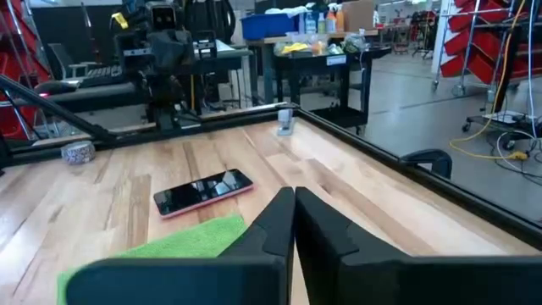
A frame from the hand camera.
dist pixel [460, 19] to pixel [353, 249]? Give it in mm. About 5677 mm apart.
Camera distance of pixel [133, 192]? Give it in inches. About 18.6 in from the camera.
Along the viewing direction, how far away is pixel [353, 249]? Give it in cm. Close to 6.1 cm.
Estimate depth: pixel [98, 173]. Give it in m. Estimated at 0.557 m.
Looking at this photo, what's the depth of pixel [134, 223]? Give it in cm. Pixel [134, 223] sits about 39.2 cm away.
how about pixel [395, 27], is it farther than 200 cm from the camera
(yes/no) Yes.
